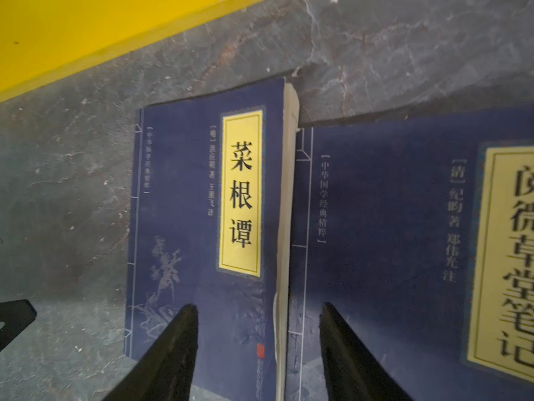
How do I reposition the tool tip sideways and up or down so it's aimed at the yellow label located at (241, 213)? Tell me briefly.
That's 10 mm left and 14 mm up.

From the jaws, how far left or right is the navy book located at (209, 230)? Tell me briefly.
Should be 32 mm left.

Is the gripper going to be short of the yellow label located at (241, 213) even after moving 70 mm in the direction it points? Write 1 for yes and 0 for no.
0

remaining fingertip advance to the navy book located at (209, 230)? Tell me briefly.
63 mm.

